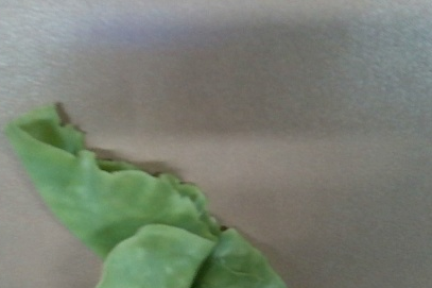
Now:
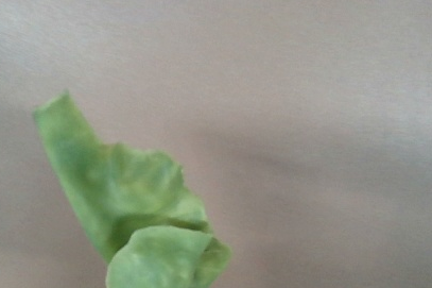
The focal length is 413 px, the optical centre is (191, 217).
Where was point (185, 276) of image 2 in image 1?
moved
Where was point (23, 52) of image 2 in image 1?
[304, 5]
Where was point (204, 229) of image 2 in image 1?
moved
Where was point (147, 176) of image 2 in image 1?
moved
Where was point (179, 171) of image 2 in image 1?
moved
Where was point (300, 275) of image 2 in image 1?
out of view
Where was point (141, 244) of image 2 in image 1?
moved
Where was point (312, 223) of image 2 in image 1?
out of view
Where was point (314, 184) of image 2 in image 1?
out of view
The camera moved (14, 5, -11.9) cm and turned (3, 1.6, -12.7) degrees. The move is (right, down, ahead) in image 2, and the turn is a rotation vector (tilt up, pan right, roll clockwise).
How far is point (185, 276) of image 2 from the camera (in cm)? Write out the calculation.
Match in image 1: it moved, so can't triangulate
Estimated depth: about 13.3 cm
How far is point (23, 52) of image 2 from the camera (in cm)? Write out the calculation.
Match in image 1: (304, 5)
Lens distortion: small
Corrected for the turn = (304, 5) rotated by (-3, -1.6, 12.7) degrees = (329, 61)
Disparity in x = 329 - 23 = 306 px
Pixels from centre = 329 - 191 = 138 px
Depth = (focal length * move right - pixels from centre * move ahead) / disparity = (413 * 14 - 138 * (-11.9)) / 306 = (5782 - (-1642.2)) / 306 = 7424.2 / 306 = 24.3 cm
